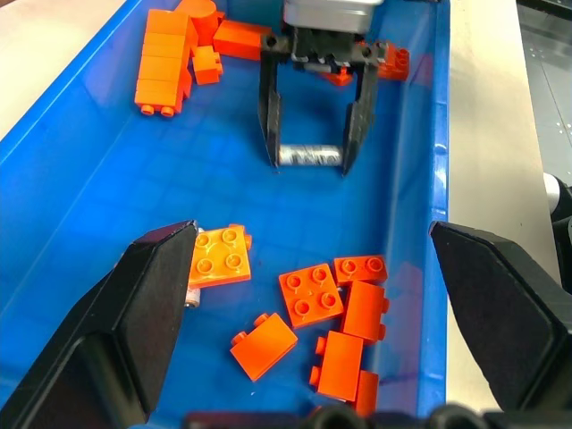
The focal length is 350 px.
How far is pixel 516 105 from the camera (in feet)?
0.998

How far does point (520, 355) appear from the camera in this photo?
6.4 cm

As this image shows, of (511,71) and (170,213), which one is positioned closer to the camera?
(170,213)

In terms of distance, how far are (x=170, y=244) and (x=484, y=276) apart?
0.070m

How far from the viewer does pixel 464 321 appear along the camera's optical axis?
83 millimetres

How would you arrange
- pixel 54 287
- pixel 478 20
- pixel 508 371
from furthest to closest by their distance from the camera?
pixel 478 20 > pixel 54 287 > pixel 508 371

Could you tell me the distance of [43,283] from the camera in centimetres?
19.7

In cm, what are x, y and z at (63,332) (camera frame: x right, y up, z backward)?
(-3.8, -1.9, -5.9)

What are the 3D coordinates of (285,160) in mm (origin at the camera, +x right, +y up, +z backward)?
(-1, 38, -239)

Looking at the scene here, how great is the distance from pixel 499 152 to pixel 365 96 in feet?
0.415

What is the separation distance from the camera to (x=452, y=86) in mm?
307

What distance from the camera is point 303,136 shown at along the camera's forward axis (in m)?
0.261

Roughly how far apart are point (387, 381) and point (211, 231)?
115 millimetres

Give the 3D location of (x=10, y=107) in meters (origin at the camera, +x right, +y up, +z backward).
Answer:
(-0.204, 0.081, -0.257)

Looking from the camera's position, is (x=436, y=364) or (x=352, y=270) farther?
(x=352, y=270)

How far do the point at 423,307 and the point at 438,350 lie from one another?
0.058ft

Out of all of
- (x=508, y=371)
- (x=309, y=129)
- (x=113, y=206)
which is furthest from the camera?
(x=309, y=129)

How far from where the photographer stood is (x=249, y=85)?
0.935ft

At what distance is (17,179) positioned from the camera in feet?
0.593

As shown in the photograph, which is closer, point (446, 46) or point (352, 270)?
point (352, 270)

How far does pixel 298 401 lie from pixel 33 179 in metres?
0.183

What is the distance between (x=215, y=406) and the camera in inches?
6.74

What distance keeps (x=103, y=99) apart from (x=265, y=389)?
0.204 m
